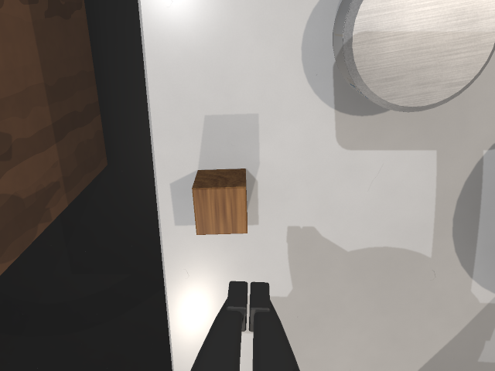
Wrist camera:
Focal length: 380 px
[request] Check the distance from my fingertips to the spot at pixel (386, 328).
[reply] Distance from the fingertips to the spot at pixel (386, 328): 0.225 meters.
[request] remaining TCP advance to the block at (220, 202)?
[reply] Depth-wise, along the approach, the block at (220, 202) lies in front of the fingers by 0.093 meters.
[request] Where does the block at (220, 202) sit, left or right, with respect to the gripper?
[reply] The block at (220, 202) is positioned to the gripper's left.
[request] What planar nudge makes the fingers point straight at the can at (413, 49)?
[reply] Aiming the tool tip at the can at (413, 49) without moving forward requires 0.086 meters to the right and 0.087 meters up.
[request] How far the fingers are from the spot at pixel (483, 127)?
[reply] The gap between the jaw tips and the spot at pixel (483, 127) is about 0.207 meters.
